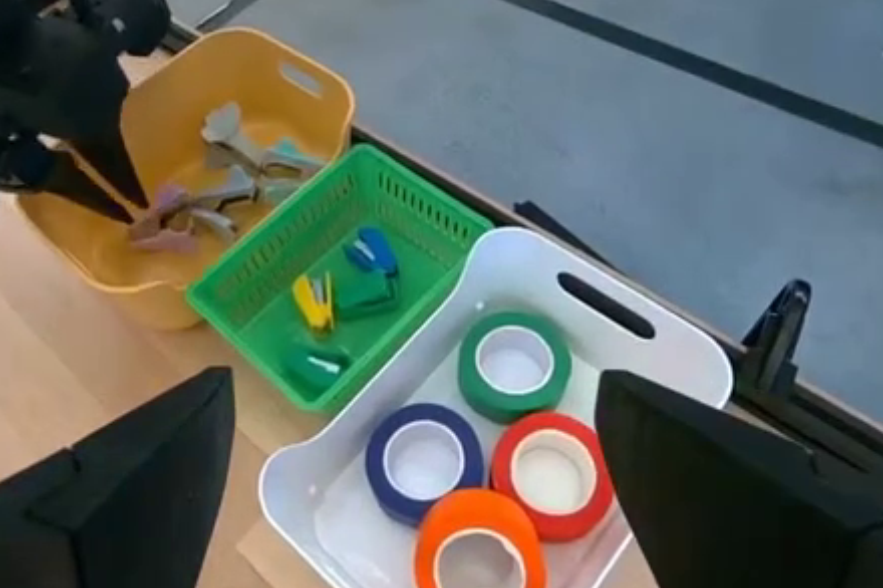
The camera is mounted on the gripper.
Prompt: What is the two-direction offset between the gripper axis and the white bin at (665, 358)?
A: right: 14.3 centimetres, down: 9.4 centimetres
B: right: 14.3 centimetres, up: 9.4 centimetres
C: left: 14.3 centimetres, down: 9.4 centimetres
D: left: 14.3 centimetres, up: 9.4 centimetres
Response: A: right: 14.3 centimetres, down: 9.4 centimetres

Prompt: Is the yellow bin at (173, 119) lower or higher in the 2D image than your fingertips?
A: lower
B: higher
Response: B: higher

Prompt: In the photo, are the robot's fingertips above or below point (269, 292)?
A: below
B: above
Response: A: below

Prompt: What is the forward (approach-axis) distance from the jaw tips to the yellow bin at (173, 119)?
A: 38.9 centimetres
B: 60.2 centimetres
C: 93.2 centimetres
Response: A: 38.9 centimetres

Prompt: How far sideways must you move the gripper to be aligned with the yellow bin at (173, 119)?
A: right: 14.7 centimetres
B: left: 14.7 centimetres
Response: B: left: 14.7 centimetres

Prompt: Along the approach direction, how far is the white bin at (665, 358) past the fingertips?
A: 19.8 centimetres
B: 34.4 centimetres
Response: A: 19.8 centimetres

